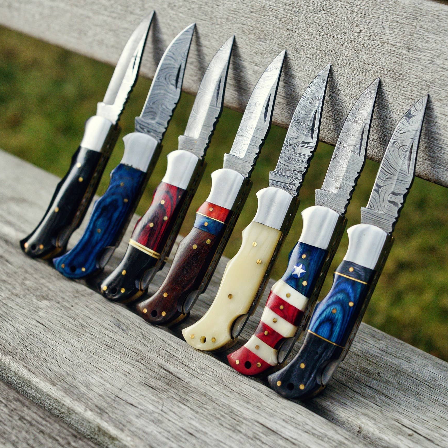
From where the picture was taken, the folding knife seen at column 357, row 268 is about 402 millimetres away.
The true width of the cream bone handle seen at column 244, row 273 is 21 millimetres.
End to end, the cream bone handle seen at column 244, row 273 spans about 90 millimetres.
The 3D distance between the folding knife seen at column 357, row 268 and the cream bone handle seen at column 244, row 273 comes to 58 millimetres.
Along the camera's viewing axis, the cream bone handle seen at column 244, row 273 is 423 millimetres out.
